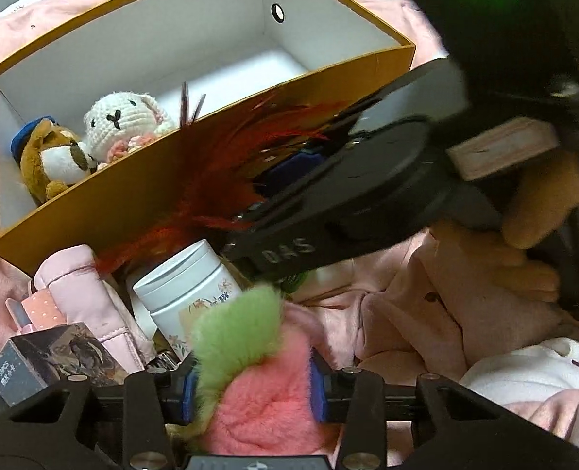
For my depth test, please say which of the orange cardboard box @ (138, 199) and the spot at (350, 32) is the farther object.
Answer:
The spot at (350, 32).
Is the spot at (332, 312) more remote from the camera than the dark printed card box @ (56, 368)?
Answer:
Yes.
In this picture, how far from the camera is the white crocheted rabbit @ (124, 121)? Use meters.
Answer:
0.239 m.
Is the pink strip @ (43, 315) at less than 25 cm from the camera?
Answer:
Yes.
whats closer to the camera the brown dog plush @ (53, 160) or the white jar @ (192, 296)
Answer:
The white jar.
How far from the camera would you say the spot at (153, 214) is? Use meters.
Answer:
0.220 m.
